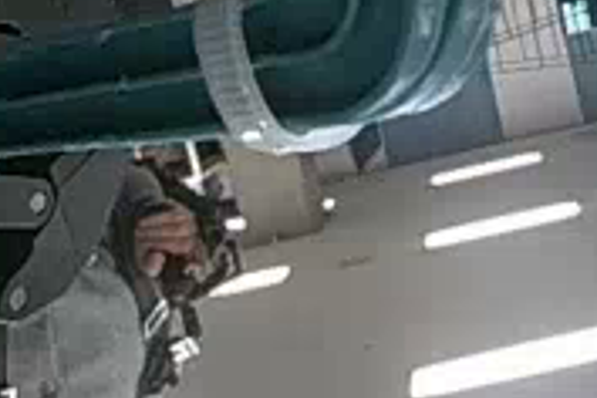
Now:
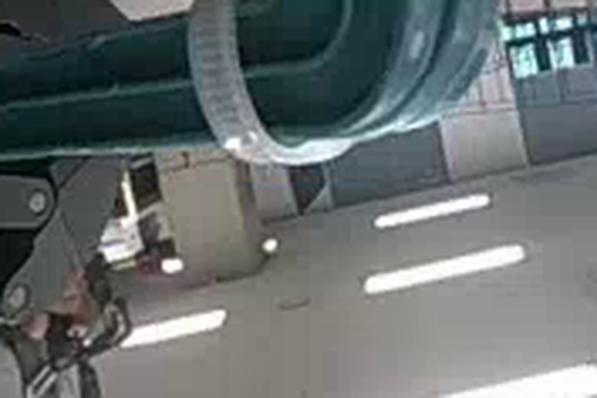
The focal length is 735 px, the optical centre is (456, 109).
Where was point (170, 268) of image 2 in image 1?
[234, 226]
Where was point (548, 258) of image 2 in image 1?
out of view
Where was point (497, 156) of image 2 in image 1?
[551, 114]
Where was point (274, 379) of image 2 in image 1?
[341, 331]
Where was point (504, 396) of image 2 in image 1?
[569, 346]
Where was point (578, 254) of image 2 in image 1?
out of view
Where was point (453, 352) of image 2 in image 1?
[516, 304]
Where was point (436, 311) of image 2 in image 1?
[497, 266]
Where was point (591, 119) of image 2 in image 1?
out of view
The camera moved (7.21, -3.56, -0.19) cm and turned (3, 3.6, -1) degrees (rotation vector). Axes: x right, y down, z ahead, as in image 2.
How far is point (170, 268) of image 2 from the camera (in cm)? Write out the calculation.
In image 1: (234, 226)
Lens distortion: small
With the camera's turn undone = (234, 226) rotated by (-3, -3.6, 1) degrees = (178, 264)
Parallax in x = 178 − 170 = 8 px, too small to triangulate
Depth by eye ≈ 670.9 cm
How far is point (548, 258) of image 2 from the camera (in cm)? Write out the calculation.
In image 1: out of view, so can't triangulate
Depth by eye ≈ 540.2 cm
